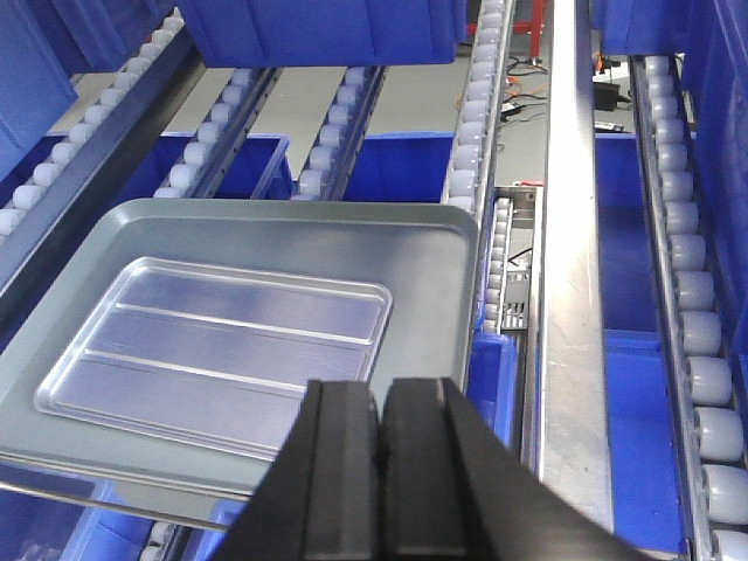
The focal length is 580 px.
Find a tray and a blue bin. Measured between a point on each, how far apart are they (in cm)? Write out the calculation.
Tray: pixel (178, 332), depth ≈ 43.4 cm
Blue bin: pixel (246, 34), depth ≈ 65.4 cm
Gap across the image ≈ 30.9 cm
Depth gap = 65.4 - 43.4 = 22.0 cm
Straight-line distance = √(gap across the image² + depth gap²) = √(30.9² + 22.0²) = 37.9 cm
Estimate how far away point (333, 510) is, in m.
0.076
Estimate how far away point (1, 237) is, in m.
0.532
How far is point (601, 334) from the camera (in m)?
0.368
